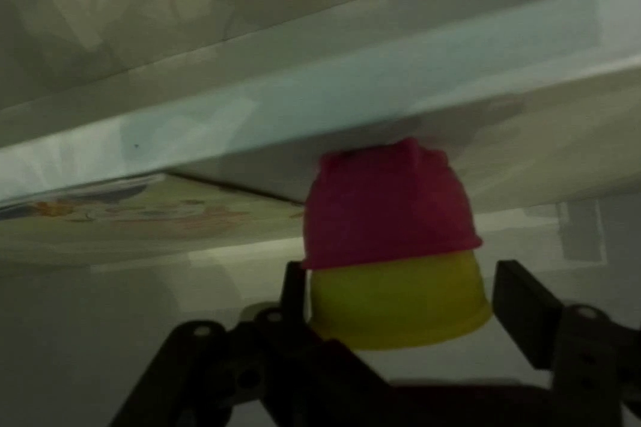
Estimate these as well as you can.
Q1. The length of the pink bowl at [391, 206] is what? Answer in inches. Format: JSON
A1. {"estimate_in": 2.1}

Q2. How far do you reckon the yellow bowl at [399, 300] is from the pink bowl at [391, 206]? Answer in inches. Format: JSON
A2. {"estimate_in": 1.1}

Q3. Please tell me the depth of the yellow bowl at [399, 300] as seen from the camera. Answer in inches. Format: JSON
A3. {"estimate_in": 5.1}

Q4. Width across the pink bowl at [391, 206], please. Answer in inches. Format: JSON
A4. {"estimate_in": 1.4}

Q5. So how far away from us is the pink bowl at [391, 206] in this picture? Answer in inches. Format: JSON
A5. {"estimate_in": 5.2}

